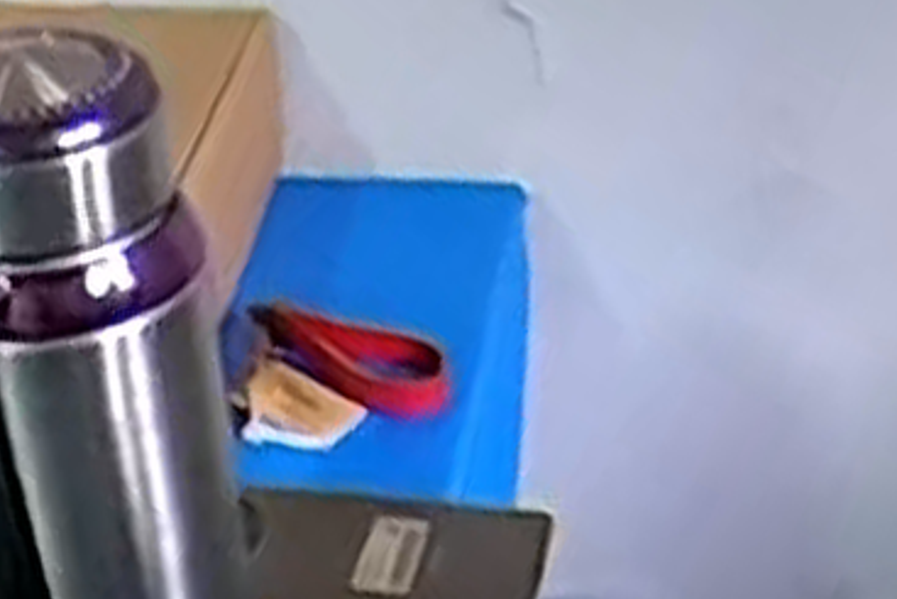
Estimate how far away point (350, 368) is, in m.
0.764
